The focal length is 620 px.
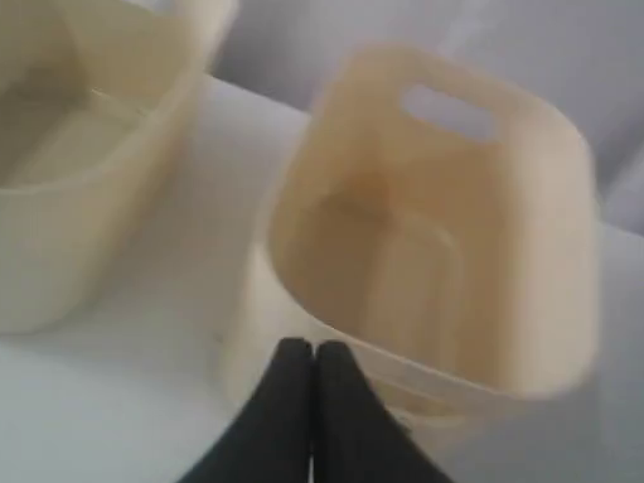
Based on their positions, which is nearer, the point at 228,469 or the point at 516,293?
the point at 228,469

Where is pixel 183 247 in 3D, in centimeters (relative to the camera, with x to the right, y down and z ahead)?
(-10.8, 0.5, 48.3)

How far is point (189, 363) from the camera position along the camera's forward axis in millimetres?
416

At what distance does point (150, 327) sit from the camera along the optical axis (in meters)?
0.428

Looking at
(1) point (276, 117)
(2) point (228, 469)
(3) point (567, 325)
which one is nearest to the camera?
(2) point (228, 469)

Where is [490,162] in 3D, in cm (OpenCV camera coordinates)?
(12.8, -6.0, 47.2)

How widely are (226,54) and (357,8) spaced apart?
0.482 ft

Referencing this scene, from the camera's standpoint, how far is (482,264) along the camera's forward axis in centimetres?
49.4

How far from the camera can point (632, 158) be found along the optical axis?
661mm

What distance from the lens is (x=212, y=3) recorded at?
0.440 m

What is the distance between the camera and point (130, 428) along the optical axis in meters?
0.377

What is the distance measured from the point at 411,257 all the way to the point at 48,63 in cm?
33.6

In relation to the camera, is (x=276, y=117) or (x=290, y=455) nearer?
(x=290, y=455)

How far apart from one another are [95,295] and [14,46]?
20.1 centimetres

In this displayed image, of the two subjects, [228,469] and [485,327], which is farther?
[485,327]

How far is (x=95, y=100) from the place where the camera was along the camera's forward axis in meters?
0.535

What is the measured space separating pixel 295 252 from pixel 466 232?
147 mm

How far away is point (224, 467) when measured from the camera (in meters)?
0.080

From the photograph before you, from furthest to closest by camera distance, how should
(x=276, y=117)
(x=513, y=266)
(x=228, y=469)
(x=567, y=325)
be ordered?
(x=276, y=117)
(x=513, y=266)
(x=567, y=325)
(x=228, y=469)

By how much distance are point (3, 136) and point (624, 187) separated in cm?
61.7

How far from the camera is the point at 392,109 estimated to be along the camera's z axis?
455 mm

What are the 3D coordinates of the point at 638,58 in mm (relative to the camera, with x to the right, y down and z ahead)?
(290, -167, 574)

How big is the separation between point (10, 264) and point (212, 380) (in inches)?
5.96
